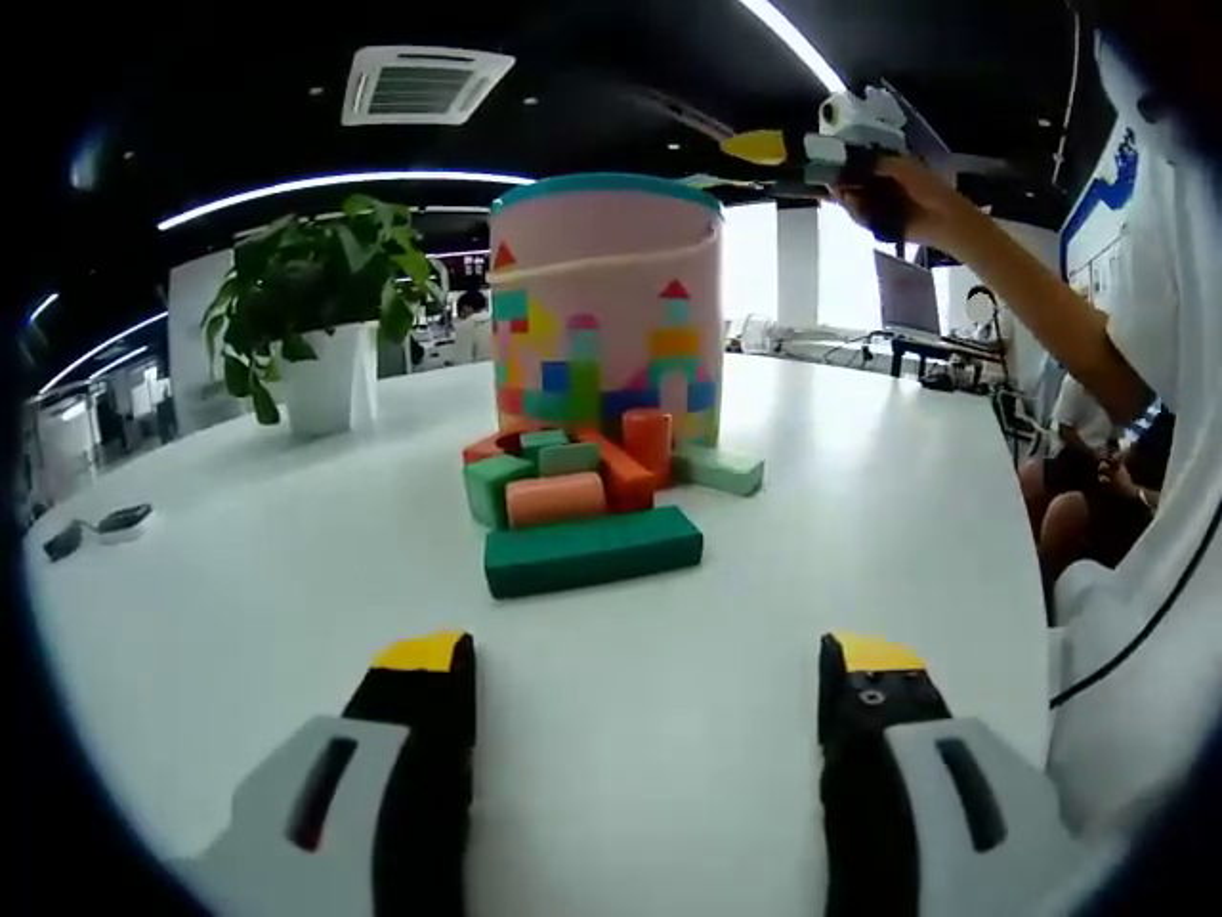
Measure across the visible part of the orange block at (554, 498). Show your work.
Physical size ≈ 4.4 cm
Endpoints: (507, 505), (604, 492)
Size in pixels = √((604 − 507)² + (505 − 492)²) = 98 px
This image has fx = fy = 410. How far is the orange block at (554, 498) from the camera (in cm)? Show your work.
Distance from the camera = focal length × physical size / size in pixels = 410 × 4.4 / 98 = 18.4 cm
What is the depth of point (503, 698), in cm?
10.3
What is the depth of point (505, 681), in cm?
11.0
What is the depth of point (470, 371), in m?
0.824
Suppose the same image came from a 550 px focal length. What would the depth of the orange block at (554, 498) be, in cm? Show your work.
Distance from the camera = focal length × physical size / size in pixels = 550 × 4.4 / 98 = 24.7 cm
